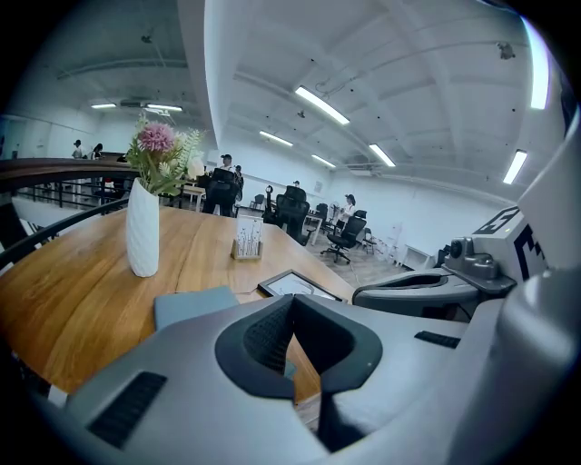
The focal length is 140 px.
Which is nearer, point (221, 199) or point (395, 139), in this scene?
point (221, 199)

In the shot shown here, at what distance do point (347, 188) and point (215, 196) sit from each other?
17.904 feet

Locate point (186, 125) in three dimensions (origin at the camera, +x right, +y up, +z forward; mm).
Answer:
(-3701, 3703, 3425)

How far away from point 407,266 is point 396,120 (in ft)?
13.55

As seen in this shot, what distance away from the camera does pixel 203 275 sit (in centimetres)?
30.2

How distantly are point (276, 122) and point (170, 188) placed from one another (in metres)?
5.11

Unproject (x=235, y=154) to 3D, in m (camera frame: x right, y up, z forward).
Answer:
(-2.149, 2.917, 4.697)

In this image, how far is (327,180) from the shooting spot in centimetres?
619.4

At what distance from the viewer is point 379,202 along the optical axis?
4.59 metres

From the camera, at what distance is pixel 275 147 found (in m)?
5.12

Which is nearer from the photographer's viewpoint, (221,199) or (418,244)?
(221,199)

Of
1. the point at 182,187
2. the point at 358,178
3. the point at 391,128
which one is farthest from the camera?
the point at 358,178

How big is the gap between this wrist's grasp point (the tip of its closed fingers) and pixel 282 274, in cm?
30.6

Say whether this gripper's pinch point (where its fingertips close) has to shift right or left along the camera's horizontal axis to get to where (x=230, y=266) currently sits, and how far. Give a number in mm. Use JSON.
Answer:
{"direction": "left", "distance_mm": 189}

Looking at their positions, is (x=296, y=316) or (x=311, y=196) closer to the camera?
(x=296, y=316)

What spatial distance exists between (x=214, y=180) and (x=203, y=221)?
55.71 inches

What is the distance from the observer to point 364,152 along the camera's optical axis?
4102 millimetres

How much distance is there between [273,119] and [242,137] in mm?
1543

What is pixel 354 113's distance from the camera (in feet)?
8.62

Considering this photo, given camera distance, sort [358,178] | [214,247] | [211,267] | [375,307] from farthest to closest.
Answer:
[358,178] → [214,247] → [211,267] → [375,307]

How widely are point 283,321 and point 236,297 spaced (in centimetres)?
23.0

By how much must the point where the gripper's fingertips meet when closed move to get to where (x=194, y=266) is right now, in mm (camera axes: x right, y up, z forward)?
(-267, -44, 209)

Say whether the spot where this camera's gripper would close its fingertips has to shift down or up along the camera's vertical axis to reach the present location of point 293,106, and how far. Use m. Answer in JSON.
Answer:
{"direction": "up", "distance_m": 3.394}

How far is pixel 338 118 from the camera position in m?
2.30

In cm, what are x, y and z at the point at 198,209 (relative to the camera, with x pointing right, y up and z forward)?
(-155.4, 35.1, 202.9)

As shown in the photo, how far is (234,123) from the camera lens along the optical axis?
4.13 m

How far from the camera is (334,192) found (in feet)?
20.05
